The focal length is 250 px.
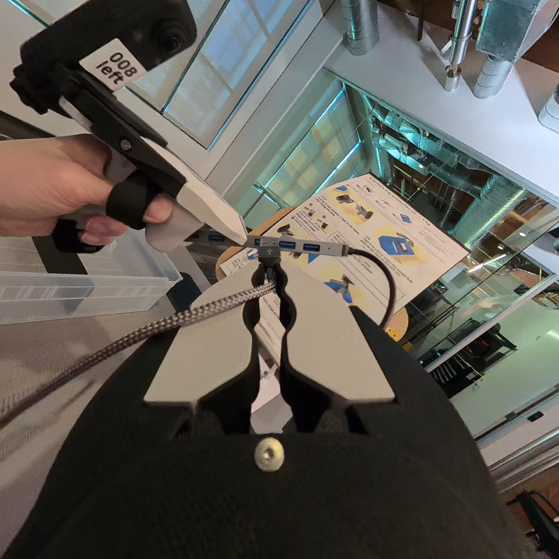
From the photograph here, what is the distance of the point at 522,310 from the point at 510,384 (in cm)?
225.7

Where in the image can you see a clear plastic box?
(70, 287)

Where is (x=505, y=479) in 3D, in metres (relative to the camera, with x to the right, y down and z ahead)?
(2.939, 2.608, 3.401)

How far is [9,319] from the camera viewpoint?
0.301 metres

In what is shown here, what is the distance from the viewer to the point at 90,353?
0.352 metres

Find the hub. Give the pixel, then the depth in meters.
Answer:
[300, 246], 0.182 meters

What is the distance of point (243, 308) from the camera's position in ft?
0.313

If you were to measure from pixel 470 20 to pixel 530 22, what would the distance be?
1.300 ft

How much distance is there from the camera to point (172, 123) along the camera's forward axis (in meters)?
2.722

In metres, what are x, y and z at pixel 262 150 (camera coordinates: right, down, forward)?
(-0.247, -1.775, 3.452)

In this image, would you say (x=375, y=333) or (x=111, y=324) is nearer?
(x=375, y=333)

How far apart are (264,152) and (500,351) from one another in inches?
216.14

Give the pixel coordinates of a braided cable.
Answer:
(167, 319)

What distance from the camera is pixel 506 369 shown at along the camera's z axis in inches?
149.50

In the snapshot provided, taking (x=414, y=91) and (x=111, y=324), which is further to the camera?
(x=414, y=91)

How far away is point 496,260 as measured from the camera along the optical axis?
4.009 m

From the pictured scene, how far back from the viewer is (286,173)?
181.58 inches

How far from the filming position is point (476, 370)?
14.389ft

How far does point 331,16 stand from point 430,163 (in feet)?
7.617

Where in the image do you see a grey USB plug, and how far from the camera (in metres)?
(269, 250), 0.146 metres

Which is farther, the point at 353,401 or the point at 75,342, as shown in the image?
the point at 75,342
